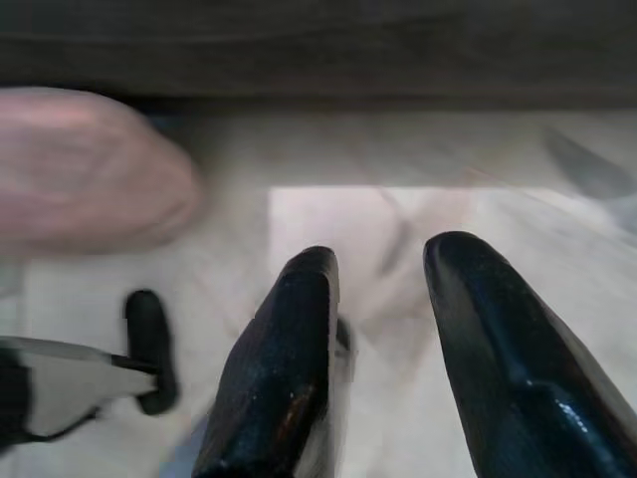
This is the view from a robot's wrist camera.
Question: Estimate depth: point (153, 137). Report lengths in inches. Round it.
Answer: It's 18in away.

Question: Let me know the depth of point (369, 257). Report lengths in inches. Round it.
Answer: The camera is 26in from point (369, 257).

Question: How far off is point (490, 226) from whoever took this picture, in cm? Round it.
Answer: It's about 65cm away.

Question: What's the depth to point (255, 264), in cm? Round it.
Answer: I'd estimate 67cm.

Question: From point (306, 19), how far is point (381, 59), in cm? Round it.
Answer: Roughly 8cm.

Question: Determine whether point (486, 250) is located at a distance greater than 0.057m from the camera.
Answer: yes

